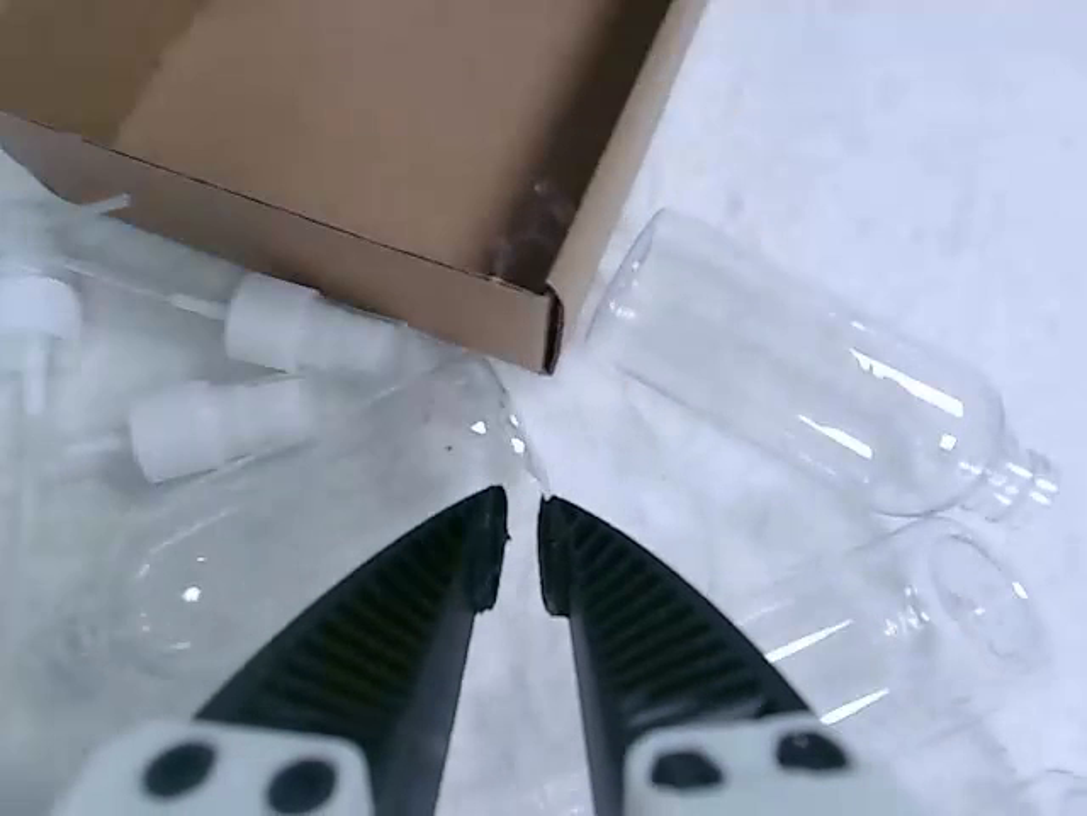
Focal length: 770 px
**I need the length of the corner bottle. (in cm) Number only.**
12.2

